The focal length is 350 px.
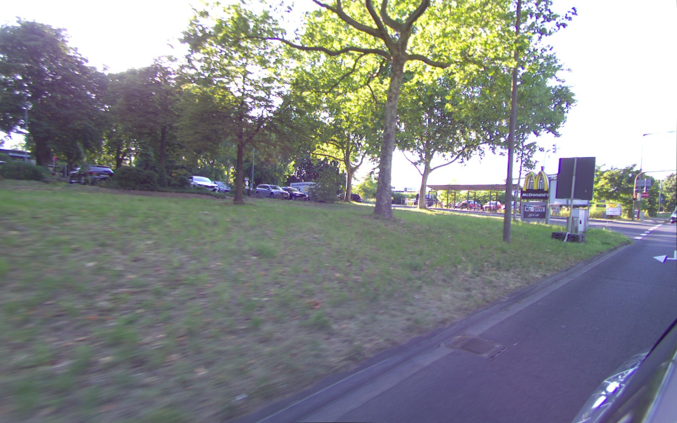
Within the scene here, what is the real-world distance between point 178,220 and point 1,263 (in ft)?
9.94

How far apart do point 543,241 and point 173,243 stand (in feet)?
39.5

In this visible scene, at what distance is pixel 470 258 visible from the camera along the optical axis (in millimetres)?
7972

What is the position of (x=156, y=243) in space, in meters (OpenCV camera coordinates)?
(-2.76, 0.53, 5.44)

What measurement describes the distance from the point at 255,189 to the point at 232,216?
29484 millimetres

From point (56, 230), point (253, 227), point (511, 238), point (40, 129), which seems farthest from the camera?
point (40, 129)

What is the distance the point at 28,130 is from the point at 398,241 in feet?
138

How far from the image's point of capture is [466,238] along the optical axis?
10236 mm

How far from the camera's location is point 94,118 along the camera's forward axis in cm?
3526

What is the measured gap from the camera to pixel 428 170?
32.6 metres

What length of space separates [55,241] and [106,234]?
70 centimetres

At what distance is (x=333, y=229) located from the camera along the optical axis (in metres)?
8.51

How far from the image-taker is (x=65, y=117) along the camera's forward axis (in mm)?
33016

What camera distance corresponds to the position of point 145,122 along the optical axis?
23.7 meters

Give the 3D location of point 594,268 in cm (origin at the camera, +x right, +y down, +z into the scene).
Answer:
(648, 146, 871)

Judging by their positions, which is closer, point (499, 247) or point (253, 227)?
point (253, 227)

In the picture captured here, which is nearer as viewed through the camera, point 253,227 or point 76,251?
point 76,251

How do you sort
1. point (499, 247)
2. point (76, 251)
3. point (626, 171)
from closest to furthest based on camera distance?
point (76, 251), point (499, 247), point (626, 171)

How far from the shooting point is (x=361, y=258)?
6.80 m

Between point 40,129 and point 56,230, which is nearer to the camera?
point 56,230

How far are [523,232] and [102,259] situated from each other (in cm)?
1433

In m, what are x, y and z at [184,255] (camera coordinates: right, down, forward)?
(-2.23, 0.69, 5.22)

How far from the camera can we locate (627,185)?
4142cm
